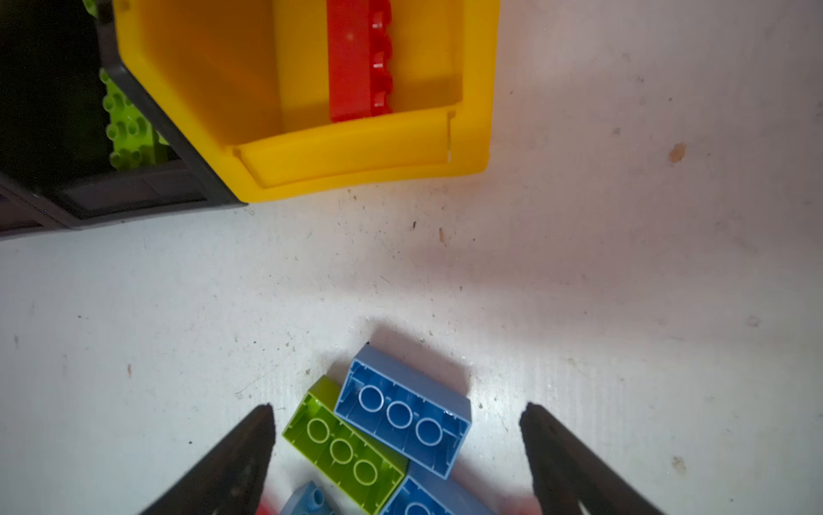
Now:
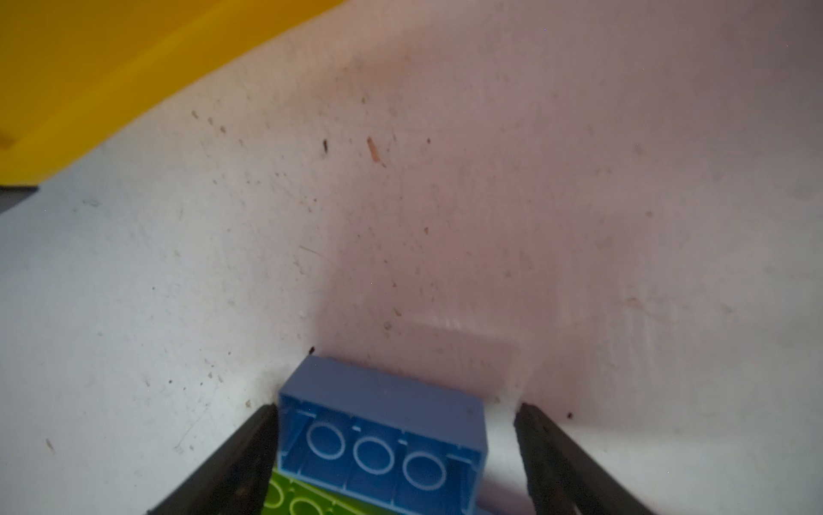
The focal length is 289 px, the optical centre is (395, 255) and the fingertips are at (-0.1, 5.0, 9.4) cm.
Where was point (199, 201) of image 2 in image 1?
[324, 231]
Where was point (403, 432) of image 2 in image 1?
[423, 401]
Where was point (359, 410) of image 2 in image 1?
[401, 381]
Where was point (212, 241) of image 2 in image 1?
[323, 257]
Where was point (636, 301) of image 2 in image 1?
[572, 361]
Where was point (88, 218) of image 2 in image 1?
[243, 220]
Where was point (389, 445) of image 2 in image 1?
[411, 409]
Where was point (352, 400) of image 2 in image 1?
[395, 377]
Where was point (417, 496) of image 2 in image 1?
[420, 448]
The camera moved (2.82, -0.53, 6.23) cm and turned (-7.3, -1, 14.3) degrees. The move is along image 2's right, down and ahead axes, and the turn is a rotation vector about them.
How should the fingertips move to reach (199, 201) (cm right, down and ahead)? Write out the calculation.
Match in image 1: (324, 231)
Lens distortion: small
Corrected for the turn = (324, 231) rotated by (7.3, 1, -14.3) degrees = (320, 212)
Disparity in x = 320 - 199 = 121 px
Pixels from centre = 320 - 395 = -75 px
Depth = (focal length × move right - pixels from centre × move ahead) / disparity = (289 × 2.82 - (-75) × 6.23) / 121 = (814.98 - (-467.25)) / 121 = 1282.23 / 121 = 10.6 cm
Right of the camera = (x - centre x) × depth / focal length = (199 - 395) × 10.6 / 289 = -7.2 cm
Down from the camera = (y - centre y) × depth / focal length = (201 - 255) × 10.6 / 289 = -2.0 cm
Offset = (right, down, depth) - fingertips = (-7.2, -2.0, 10.6) - (-0.1, 5.0, 9.4) = (-7.1, -7.0, 1.2) cm
Between the fingers? no
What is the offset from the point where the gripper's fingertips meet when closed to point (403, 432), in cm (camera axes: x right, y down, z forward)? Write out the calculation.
Match in image 1: (423, 401)
Lens distortion: small
Corrected for the turn = (423, 401) rotated by (7.3, 1, -14.3) degrees = (456, 347)
Disparity in y = 347 - 432 = -85 px
Pixels from centre = 347 - 255 = 92 px
Depth = (focal length × move down - pixels from centre × move ahead) / disparity = (289 × (-0.53) - 92 × 6.23) / (-85) = (-153.17 - 573.16) / (-85) = -726.33 / (-85) = 8.5 cm
Right of the camera ≈ 0.2 cm
Down from the camera ≈ 4.9 cm
Offset = (right, down, depth) - fingertips = (0.2, 4.9, 8.5) - (-0.1, 5.0, 9.4) = (0.3, -0.1, -0.9) cm
Between the fingers? yes
